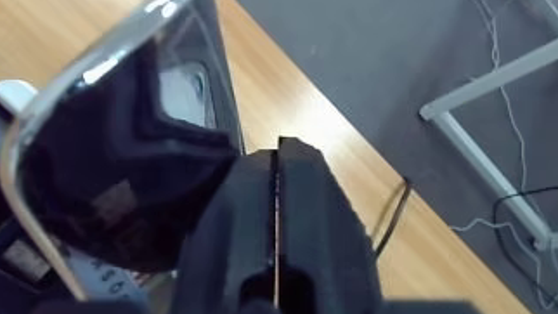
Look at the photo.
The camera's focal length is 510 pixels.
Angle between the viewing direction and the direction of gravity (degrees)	40
